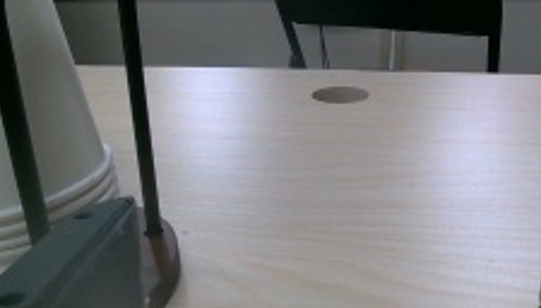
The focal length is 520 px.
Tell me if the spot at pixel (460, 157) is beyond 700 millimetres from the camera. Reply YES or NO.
NO
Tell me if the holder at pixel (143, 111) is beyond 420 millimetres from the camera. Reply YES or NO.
NO
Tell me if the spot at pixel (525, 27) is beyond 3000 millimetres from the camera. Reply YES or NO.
NO
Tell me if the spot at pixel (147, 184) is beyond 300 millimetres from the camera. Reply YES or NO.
NO
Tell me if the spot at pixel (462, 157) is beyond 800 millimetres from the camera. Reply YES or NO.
NO
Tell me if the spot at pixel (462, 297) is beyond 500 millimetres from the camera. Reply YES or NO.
NO
